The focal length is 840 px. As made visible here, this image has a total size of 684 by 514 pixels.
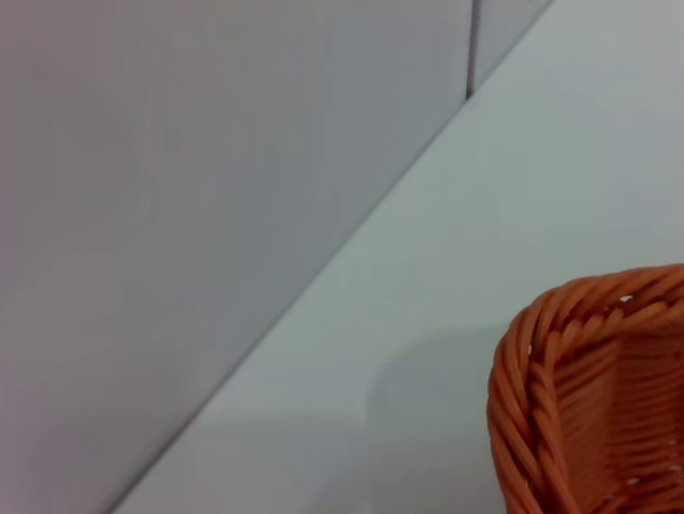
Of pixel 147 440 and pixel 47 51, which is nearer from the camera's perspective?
pixel 47 51

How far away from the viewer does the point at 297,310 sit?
31.7 cm

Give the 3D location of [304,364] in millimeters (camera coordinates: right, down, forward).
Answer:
(-14, 39, 305)

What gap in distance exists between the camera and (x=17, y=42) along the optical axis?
15.2cm

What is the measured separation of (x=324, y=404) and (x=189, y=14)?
158 millimetres

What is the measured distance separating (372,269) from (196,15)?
15.5 centimetres

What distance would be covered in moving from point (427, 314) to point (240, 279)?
77 mm

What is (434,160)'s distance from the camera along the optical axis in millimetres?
343

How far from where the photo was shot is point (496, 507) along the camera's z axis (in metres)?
0.274

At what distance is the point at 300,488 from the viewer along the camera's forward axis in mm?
284

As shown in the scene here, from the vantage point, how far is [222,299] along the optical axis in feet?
0.881

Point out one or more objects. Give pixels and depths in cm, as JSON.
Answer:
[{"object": "grey wall", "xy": [174, 178], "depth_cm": 21.0}]

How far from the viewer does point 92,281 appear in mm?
208

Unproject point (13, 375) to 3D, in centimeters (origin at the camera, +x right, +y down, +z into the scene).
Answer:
(-7.9, 2.9, 20.4)

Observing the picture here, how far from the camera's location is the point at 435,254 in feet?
1.057

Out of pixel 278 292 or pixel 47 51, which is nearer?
pixel 47 51

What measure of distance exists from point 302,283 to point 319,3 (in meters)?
0.121

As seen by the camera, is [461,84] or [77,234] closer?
[77,234]
